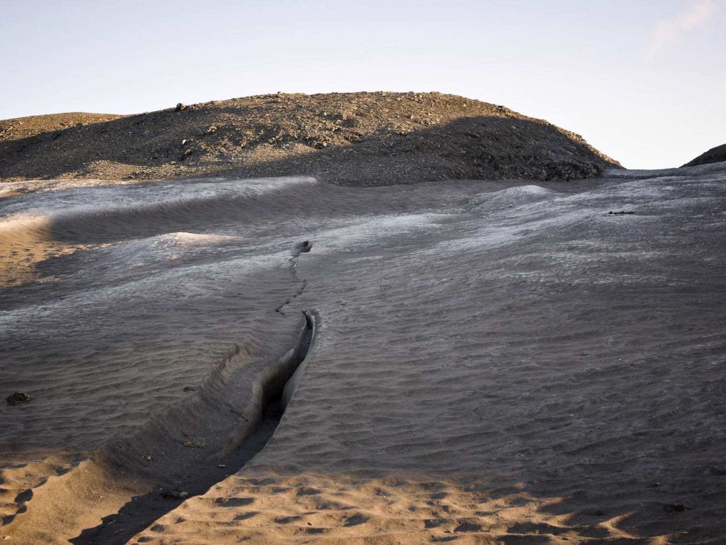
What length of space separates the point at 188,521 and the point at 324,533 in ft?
3.71

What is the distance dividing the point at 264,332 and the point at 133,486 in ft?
13.3

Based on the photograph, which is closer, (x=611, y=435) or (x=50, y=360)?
(x=611, y=435)

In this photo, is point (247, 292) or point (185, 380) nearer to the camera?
point (185, 380)

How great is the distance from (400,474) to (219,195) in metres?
19.5

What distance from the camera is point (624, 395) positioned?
611cm

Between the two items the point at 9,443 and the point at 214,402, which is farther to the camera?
the point at 214,402

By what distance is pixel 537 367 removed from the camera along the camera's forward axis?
7.02 metres

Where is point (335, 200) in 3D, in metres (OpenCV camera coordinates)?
(-1.17, -3.09, 24.98)

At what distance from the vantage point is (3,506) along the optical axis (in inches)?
195

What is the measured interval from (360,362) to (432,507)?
3295mm

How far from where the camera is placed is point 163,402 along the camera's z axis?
7.07m

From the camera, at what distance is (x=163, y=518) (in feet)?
15.3

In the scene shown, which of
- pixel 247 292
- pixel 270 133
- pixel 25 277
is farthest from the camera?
pixel 270 133

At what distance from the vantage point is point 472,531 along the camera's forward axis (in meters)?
4.34

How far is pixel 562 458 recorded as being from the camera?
17.2 ft

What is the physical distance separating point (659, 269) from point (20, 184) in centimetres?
2559

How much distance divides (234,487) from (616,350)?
15.4ft

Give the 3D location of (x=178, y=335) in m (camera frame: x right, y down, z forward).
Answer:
(-2.92, 1.00, 9.17)

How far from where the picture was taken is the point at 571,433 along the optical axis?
5.61 meters

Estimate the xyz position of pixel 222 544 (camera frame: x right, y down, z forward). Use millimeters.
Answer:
(-1038, 2008, 4302)

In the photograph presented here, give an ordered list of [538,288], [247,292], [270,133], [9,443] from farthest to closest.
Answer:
[270,133]
[247,292]
[538,288]
[9,443]

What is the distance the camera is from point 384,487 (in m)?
5.14
